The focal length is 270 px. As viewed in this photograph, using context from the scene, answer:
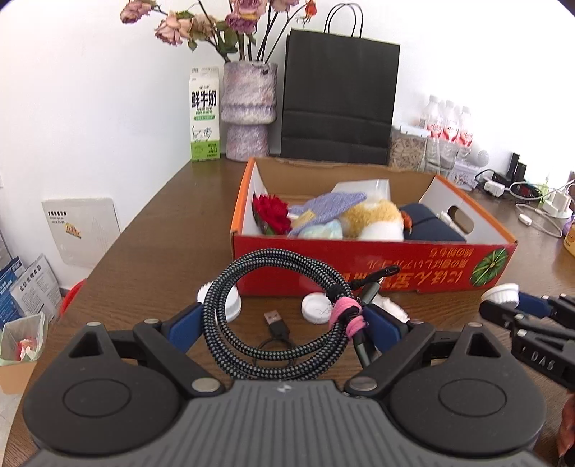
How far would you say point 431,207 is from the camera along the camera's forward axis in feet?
1.377

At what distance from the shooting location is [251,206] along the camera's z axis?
30.4 cm

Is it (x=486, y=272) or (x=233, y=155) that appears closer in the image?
(x=486, y=272)

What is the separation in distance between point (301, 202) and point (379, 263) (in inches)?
8.96

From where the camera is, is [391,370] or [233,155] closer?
[391,370]

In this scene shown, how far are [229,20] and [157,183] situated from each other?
548 millimetres

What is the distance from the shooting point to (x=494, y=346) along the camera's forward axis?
0.217ft

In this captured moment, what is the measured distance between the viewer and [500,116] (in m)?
0.603

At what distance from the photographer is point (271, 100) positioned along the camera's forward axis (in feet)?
1.818

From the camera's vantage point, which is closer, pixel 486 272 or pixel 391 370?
pixel 391 370

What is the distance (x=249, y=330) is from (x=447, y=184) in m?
0.389

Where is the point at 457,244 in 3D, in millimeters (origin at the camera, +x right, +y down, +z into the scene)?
(169, 4, 225)

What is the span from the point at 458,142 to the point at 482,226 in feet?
1.578

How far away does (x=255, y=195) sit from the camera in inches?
13.33

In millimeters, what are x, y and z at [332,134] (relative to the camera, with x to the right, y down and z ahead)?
(109, -243, 580)

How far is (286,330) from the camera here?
8.63 inches

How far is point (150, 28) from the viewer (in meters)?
0.499
